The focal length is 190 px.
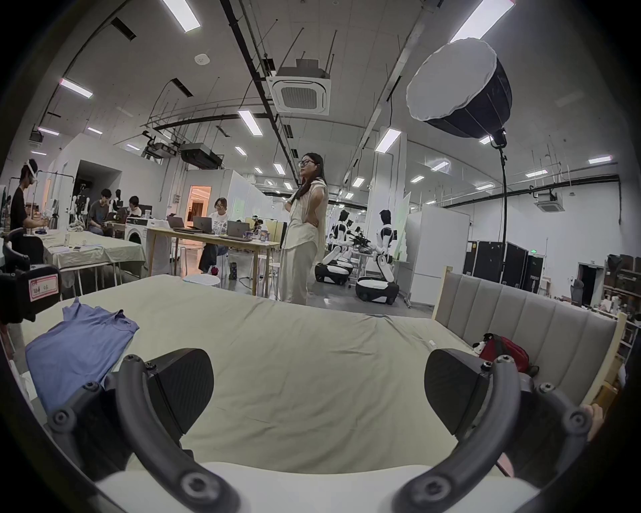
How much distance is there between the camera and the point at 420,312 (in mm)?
2688

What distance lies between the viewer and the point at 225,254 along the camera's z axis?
282.4 cm

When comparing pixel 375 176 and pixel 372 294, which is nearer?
pixel 372 294

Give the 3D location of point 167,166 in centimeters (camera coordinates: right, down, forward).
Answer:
(-609.5, -356.8, 536.3)

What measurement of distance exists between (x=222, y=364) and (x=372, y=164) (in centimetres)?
754.3

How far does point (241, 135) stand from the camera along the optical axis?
6023 mm

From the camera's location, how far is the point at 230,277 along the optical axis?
299.6cm

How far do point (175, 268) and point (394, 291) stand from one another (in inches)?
140.50

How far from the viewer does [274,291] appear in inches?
108.19

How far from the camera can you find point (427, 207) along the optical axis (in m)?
2.85

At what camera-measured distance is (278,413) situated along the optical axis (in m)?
0.34

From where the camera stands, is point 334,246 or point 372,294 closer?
point 372,294

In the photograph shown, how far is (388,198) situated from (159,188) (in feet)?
28.01

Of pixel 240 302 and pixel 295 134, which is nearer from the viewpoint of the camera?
pixel 240 302

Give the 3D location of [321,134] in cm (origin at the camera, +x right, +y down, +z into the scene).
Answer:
(2.8, -455.5, 617.8)

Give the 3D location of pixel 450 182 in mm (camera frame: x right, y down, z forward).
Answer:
(5573, -3180, 6523)

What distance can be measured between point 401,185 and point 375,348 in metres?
6.17

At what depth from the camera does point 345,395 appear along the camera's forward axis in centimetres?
43.6

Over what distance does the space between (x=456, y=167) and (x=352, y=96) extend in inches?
200.67

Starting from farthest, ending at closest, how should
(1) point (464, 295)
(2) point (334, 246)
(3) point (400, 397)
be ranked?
(2) point (334, 246) > (1) point (464, 295) > (3) point (400, 397)

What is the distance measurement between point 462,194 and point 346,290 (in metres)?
7.37

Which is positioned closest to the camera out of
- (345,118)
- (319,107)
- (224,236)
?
(224,236)

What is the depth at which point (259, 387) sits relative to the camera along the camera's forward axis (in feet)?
1.36
